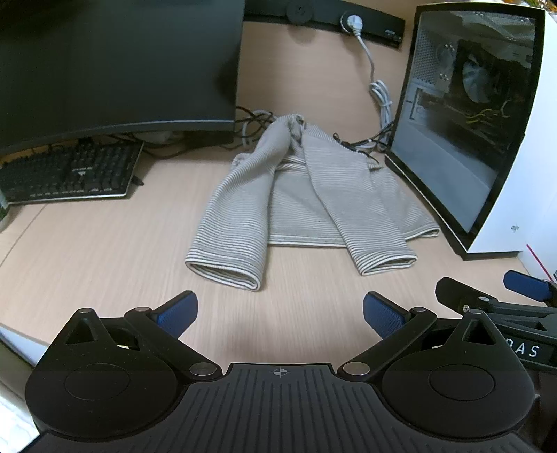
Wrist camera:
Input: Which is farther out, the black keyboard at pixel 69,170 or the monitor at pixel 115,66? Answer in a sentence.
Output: Seen from the camera, of the black keyboard at pixel 69,170 and the monitor at pixel 115,66 the further one is the black keyboard.
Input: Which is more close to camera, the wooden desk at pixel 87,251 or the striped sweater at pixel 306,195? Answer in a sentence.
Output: In the depth comparison of the wooden desk at pixel 87,251 and the striped sweater at pixel 306,195, the closer one is the wooden desk.
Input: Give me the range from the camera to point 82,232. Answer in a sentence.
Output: The z-distance from the camera to point 82,232 is 30.5 centimeters.
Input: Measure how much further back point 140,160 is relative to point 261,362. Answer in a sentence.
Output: The difference in camera distance, point 140,160 minus point 261,362, is 27.3 centimeters.
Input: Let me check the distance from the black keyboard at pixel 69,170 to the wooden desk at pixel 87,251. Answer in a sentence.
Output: The straight-line distance between the black keyboard at pixel 69,170 and the wooden desk at pixel 87,251 is 22.6 centimeters.
